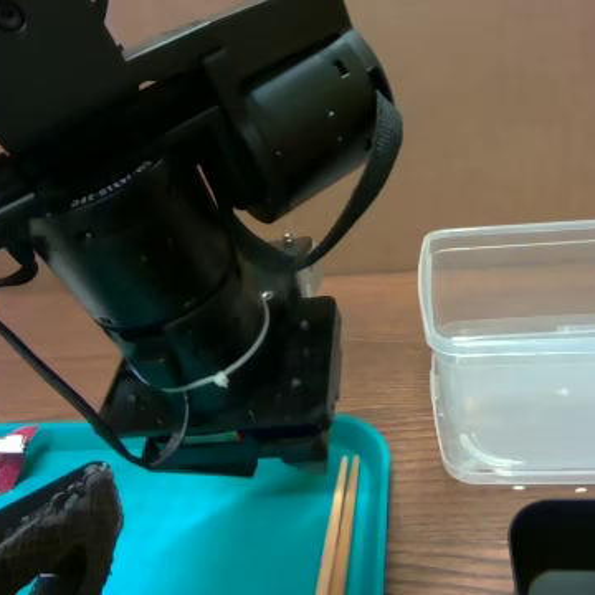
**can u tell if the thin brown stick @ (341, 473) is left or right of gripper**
left

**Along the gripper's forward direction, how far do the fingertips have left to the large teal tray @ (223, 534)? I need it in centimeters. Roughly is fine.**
approx. 16 centimetres

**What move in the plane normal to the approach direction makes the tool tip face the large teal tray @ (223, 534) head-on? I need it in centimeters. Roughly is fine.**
9 centimetres left / 19 centimetres down

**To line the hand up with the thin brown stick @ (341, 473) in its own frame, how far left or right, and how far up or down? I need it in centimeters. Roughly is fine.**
2 centimetres left / 18 centimetres down

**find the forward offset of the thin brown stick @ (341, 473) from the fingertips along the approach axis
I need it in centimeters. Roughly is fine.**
approx. 20 centimetres

